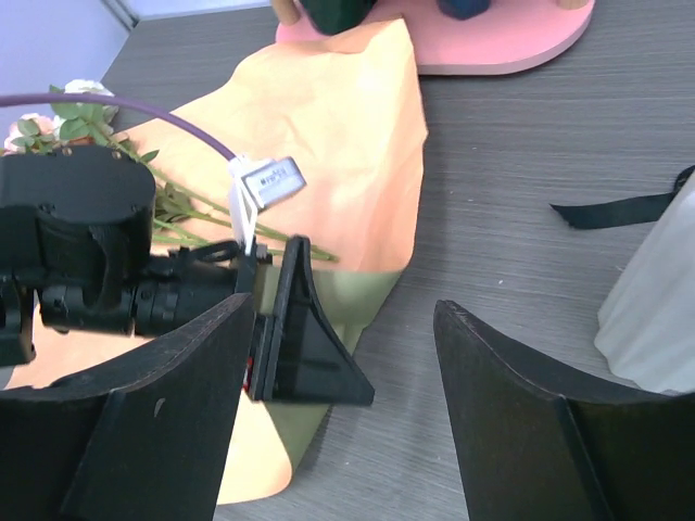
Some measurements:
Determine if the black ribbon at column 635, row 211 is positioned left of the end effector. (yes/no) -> no
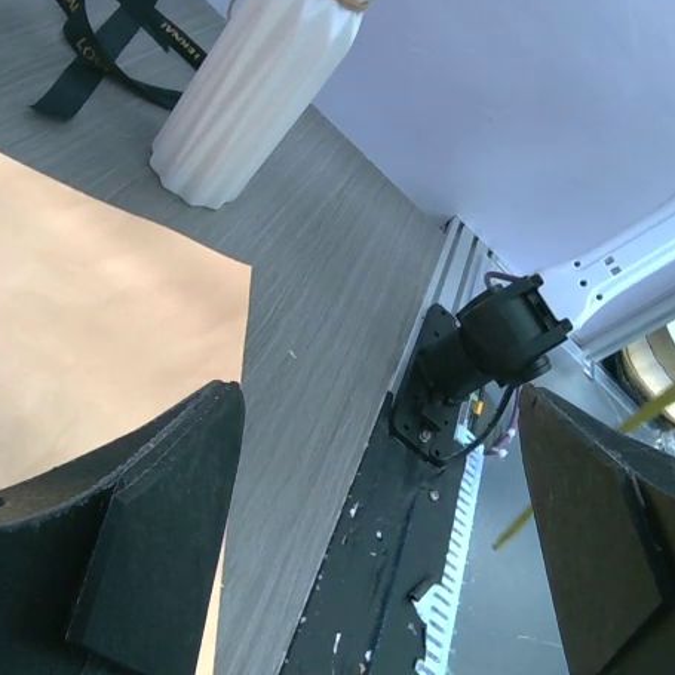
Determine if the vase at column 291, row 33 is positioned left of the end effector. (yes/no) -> yes
